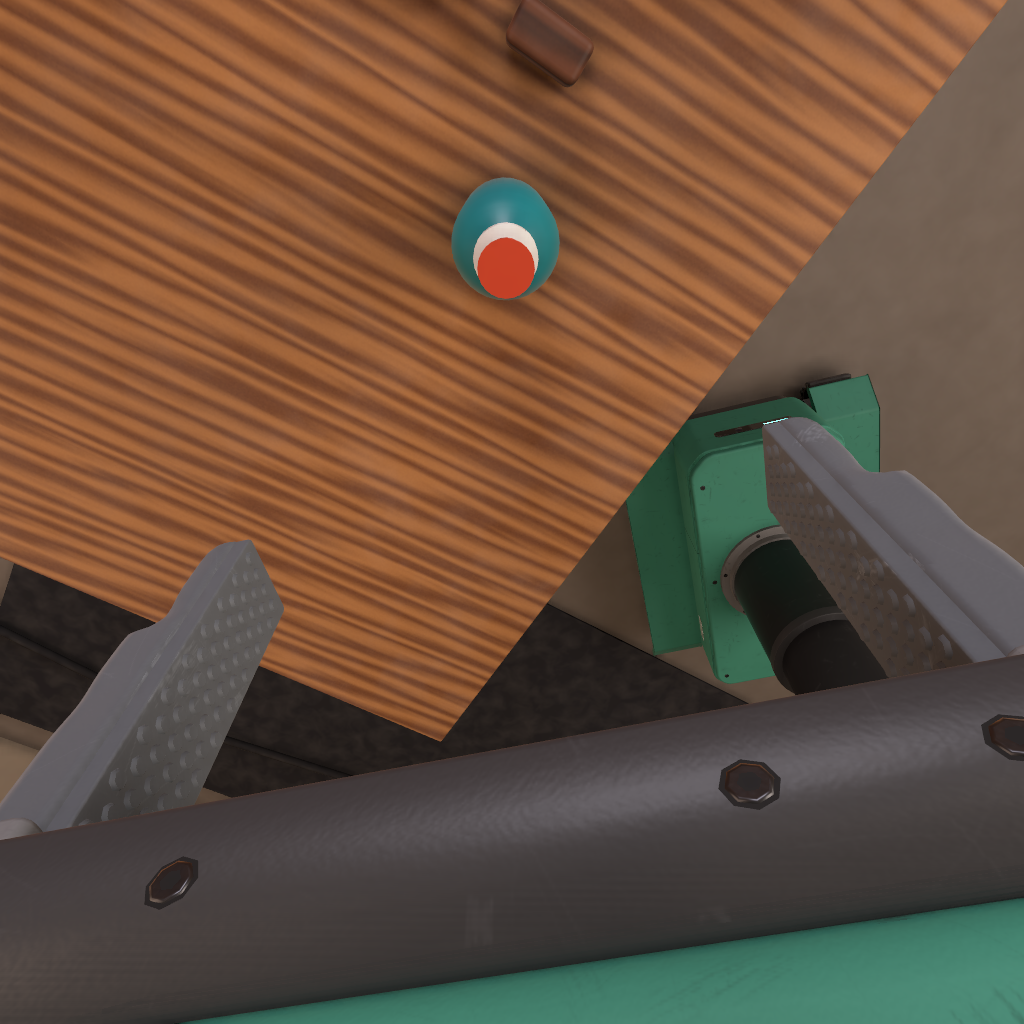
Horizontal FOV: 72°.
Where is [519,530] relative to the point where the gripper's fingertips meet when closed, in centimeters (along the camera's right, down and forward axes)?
(0.7, 1.3, 42.4)

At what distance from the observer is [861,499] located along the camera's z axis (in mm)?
109

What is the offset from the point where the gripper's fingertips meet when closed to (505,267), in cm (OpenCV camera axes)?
(-0.2, -11.3, 16.2)

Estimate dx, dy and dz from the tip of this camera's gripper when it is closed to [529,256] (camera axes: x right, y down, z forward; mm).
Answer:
(9, -117, 160)

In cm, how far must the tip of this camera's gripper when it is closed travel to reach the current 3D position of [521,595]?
46.0

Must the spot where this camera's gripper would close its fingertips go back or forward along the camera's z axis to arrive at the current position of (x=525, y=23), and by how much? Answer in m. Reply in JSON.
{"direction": "forward", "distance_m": 0.239}

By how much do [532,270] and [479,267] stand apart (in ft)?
0.079

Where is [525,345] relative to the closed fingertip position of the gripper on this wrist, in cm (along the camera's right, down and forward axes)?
(1.1, -12.3, 35.1)

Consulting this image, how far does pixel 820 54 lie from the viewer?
42.2 cm

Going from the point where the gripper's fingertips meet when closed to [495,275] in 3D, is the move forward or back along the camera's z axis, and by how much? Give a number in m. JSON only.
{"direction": "forward", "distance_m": 0.164}

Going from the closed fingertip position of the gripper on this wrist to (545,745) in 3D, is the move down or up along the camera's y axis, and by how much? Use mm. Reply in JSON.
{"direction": "down", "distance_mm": 19}

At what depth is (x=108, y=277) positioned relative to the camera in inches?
18.83

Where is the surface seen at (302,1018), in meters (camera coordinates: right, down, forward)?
(-0.015, 0.035, 0.049)

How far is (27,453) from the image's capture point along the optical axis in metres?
0.539

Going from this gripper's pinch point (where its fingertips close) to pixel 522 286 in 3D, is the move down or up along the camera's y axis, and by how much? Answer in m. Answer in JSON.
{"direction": "up", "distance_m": 0.105}

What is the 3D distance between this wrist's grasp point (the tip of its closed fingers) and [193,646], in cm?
6.6

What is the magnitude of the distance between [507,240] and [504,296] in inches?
0.95

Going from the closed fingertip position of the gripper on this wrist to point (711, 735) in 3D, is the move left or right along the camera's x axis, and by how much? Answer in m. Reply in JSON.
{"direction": "right", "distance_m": 0.019}

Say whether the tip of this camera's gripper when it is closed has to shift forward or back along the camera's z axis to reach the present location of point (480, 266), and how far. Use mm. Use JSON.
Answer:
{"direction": "forward", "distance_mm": 162}
